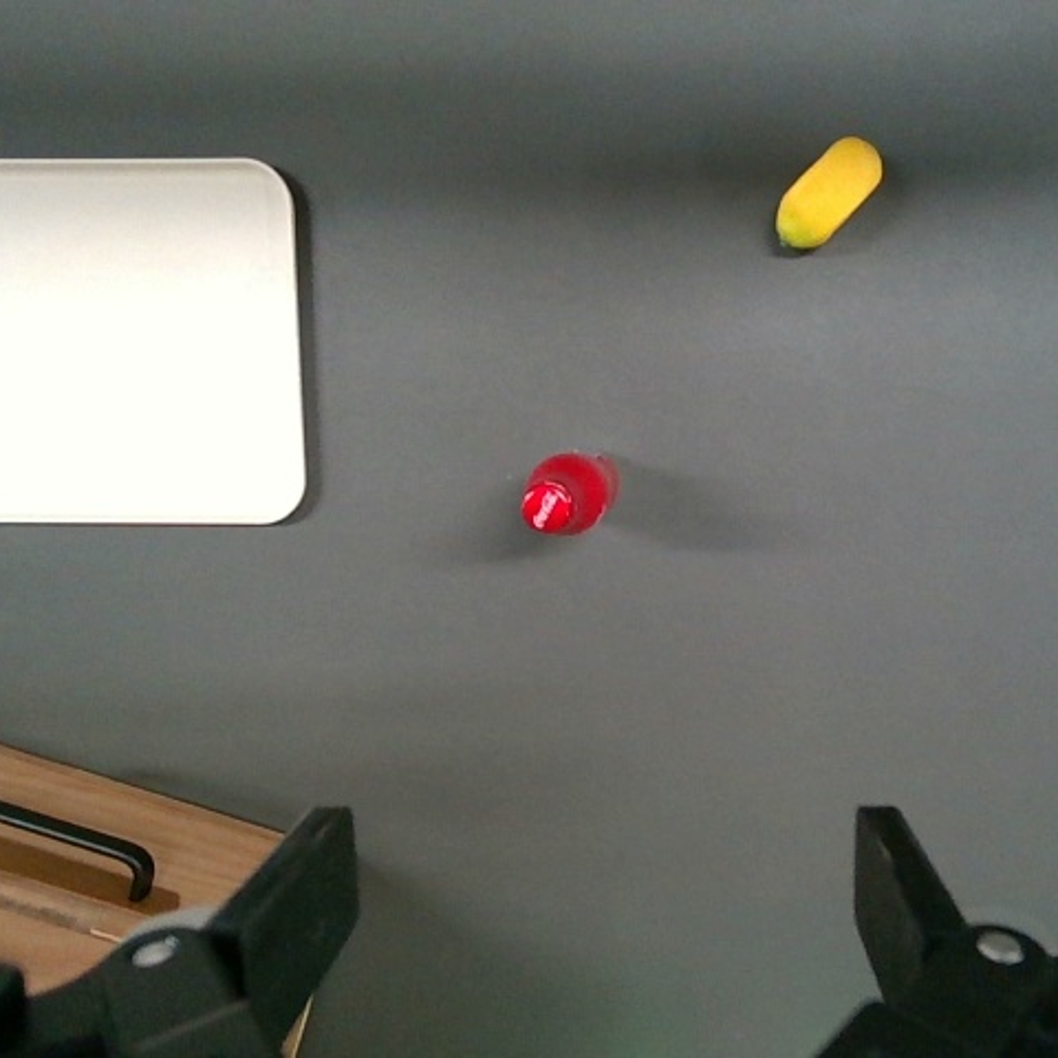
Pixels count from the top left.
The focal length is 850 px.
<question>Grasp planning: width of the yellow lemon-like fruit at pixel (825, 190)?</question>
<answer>4.5 cm</answer>
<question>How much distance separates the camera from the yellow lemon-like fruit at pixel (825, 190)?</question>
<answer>56.8 cm</answer>
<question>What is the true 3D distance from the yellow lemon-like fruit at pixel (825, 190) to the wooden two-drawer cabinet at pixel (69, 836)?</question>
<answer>65.6 cm</answer>
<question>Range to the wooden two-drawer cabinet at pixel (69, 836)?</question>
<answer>54.9 cm</answer>
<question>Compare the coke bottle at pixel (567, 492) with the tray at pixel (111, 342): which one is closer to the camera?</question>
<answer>the coke bottle</answer>
